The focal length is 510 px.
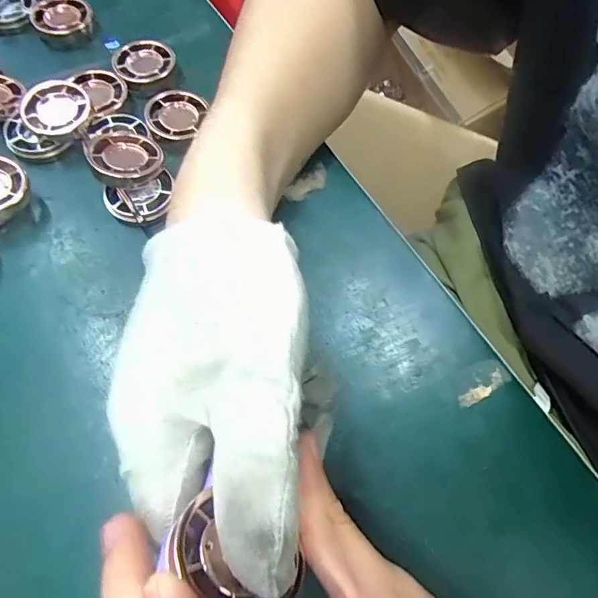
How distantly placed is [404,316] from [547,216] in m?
0.16

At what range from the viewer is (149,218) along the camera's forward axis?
0.896ft

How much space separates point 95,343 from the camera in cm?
24.9

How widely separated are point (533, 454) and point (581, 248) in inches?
6.46

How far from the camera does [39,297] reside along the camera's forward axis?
26.0cm

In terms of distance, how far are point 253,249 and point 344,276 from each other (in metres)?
0.10

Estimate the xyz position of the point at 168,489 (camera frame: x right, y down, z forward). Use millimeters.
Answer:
(-40, 59, 157)

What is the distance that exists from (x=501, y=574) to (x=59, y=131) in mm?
313

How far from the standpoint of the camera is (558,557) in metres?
0.22

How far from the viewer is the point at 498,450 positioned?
0.23 metres

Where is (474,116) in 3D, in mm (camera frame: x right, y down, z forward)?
(281, -291, 810)

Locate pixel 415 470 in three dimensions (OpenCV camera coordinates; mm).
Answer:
(53, 78, 230)

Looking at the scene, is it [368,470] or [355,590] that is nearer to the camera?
[355,590]

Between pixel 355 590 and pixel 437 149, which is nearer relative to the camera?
pixel 355 590

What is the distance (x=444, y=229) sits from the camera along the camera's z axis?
1.406 feet

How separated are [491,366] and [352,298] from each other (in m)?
0.08

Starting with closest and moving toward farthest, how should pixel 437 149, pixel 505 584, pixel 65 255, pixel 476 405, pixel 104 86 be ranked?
1. pixel 505 584
2. pixel 476 405
3. pixel 65 255
4. pixel 104 86
5. pixel 437 149

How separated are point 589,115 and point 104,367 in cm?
28.2

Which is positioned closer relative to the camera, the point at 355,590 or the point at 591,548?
the point at 355,590

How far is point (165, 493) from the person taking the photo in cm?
15.7

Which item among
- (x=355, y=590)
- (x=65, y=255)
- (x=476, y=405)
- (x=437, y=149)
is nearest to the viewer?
(x=355, y=590)

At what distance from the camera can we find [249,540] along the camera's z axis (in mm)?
136

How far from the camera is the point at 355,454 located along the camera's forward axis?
229 millimetres
